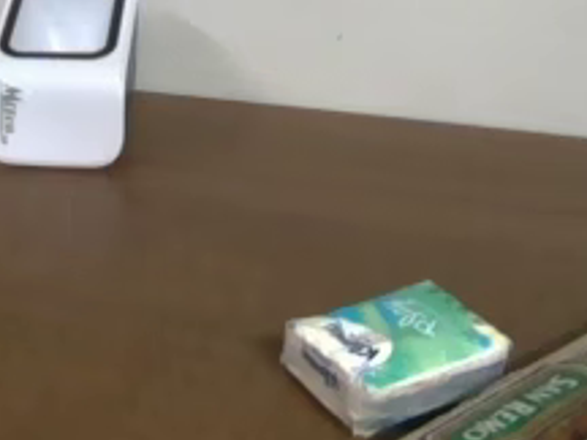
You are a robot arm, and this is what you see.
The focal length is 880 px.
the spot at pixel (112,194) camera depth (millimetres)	510
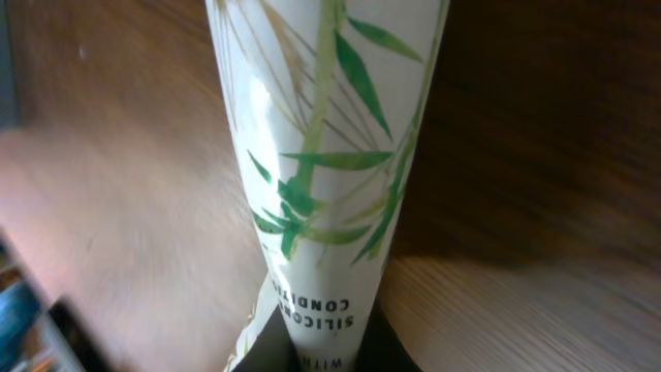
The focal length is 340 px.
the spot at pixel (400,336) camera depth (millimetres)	111
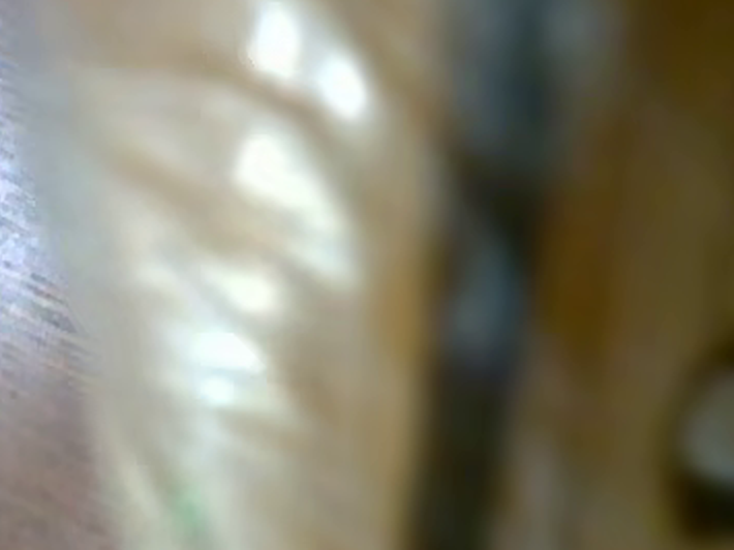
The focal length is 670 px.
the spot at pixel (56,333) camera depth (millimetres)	122
